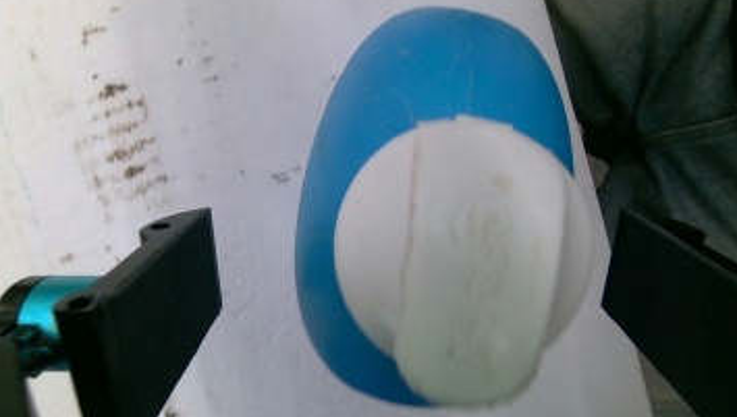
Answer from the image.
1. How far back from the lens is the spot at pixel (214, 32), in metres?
0.244 metres
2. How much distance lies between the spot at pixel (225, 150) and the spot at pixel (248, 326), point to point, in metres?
0.096 metres
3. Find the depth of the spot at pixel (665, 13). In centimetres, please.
30.5 centimetres
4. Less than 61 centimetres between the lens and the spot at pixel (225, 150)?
Yes
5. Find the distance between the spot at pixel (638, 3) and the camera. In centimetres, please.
30.7 centimetres
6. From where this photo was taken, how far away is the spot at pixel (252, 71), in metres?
0.244 metres
